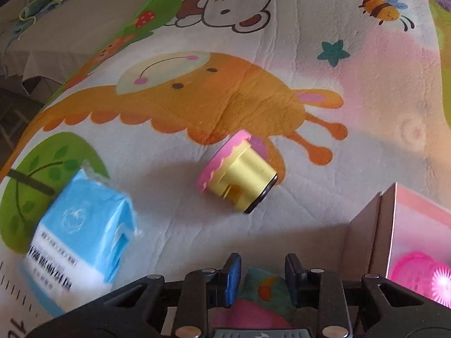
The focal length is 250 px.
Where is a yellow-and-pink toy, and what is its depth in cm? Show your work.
Location: (237, 174)
Edges: (215, 154), (266, 194)
Apparent size = sqrt((266 - 215)^2 + (194 - 154)^2) = 65 px
Actual size: about 4.4 cm
Depth = focal length * actual size / apparent size = 250 * 4.4 / 65 = 16.9 cm
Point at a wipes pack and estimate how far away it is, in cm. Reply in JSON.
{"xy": [70, 264], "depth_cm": 11.6}
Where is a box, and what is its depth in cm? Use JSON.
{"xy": [400, 222], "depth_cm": 17.2}
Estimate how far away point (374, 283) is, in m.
0.08
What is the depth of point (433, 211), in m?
0.15
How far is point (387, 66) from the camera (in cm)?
26.1
